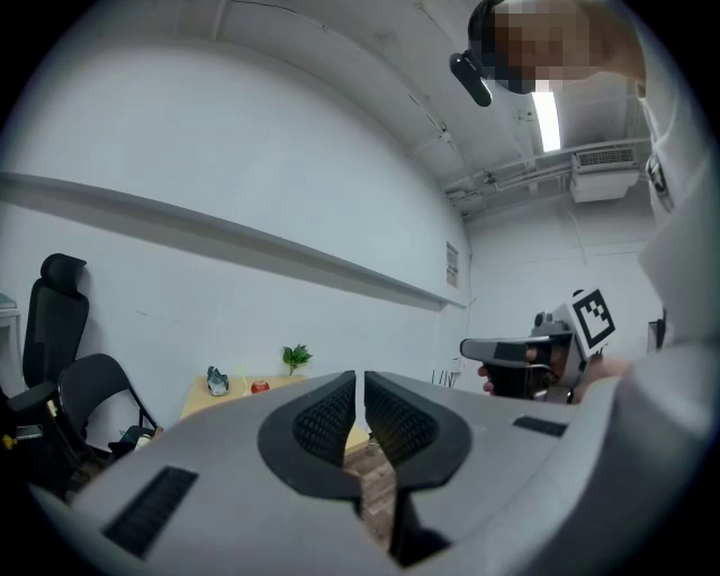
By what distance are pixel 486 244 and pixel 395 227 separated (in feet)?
7.228

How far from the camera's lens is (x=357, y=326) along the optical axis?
129.5 centimetres

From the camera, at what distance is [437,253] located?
74.52 inches

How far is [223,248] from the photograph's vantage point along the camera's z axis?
759mm

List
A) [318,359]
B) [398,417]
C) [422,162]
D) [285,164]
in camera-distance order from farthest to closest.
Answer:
[422,162] → [318,359] → [285,164] → [398,417]

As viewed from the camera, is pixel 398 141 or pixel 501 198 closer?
pixel 398 141

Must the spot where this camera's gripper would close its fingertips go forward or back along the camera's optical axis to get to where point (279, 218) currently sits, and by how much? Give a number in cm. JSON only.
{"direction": "forward", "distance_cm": 69.8}

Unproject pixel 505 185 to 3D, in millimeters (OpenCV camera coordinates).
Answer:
(2176, -1534, 1828)

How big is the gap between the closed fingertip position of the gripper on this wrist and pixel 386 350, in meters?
1.489

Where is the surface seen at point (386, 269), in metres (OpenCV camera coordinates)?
(0.210, -0.143, 1.295)

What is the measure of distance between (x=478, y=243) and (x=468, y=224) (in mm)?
467

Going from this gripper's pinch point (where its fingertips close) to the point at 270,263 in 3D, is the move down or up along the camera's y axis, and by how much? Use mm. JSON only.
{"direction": "up", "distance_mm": 195}

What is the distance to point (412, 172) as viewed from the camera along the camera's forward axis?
1.739 m

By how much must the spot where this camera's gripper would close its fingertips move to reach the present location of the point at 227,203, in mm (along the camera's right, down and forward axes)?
(-635, -460, 533)

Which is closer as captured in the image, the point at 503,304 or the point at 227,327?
the point at 227,327

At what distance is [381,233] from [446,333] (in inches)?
68.96

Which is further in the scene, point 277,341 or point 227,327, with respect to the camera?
point 277,341

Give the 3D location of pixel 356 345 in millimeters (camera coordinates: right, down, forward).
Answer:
(-24, 450, 1275)

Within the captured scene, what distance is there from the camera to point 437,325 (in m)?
2.103

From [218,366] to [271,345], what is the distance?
12.36 inches

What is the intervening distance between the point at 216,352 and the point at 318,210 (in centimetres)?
98.4

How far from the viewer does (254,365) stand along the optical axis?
0.823 meters

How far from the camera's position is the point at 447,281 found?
6.676 ft

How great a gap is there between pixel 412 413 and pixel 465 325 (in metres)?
3.043

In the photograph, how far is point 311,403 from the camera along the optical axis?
2.87 inches

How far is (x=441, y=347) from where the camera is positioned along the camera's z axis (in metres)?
2.127

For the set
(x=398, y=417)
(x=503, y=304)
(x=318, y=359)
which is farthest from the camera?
(x=503, y=304)
